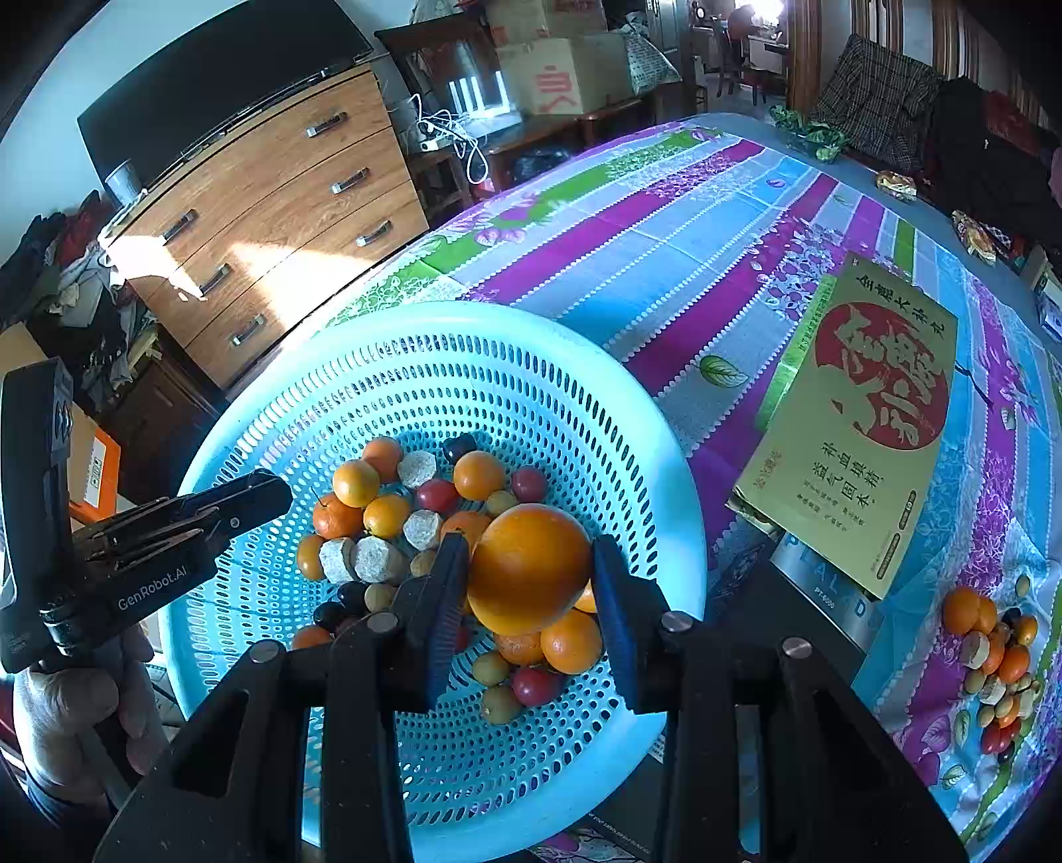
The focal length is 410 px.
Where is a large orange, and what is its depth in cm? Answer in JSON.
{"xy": [529, 570], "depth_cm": 10.8}
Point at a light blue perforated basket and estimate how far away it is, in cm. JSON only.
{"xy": [429, 372], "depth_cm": 30.7}
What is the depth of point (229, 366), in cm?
85.7
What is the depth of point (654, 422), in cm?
20.0
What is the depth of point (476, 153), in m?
0.981
